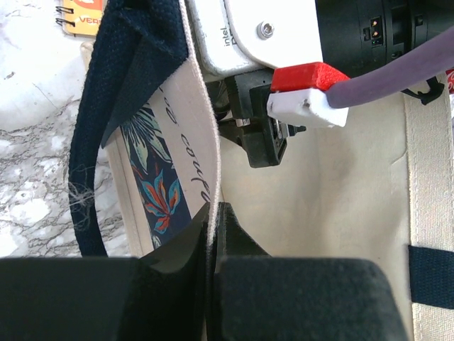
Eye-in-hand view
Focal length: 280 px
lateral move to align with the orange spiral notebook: Left: 13.9 cm.
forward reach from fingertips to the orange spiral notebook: 21.9 cm.
